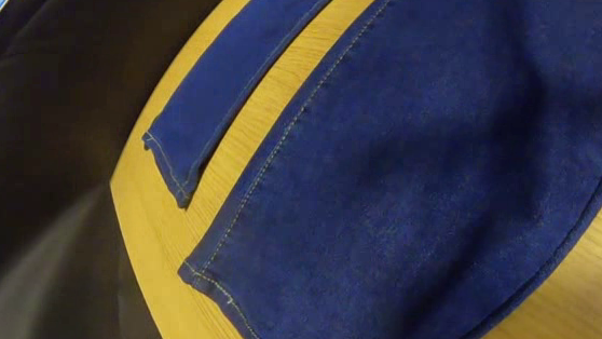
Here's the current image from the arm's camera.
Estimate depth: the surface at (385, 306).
From the lens, the surface at (385, 306) is about 0.123 metres away.
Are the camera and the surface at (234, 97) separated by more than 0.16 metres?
Yes.
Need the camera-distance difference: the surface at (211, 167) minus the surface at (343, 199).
Relative to the surface at (343, 199), the surface at (211, 167) is further back by 0.124 metres.
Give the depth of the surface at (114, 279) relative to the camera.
The surface at (114, 279) sits 0.538 metres from the camera.
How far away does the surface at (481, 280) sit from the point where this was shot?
Relative to the camera, the surface at (481, 280) sits at a depth of 0.100 metres.
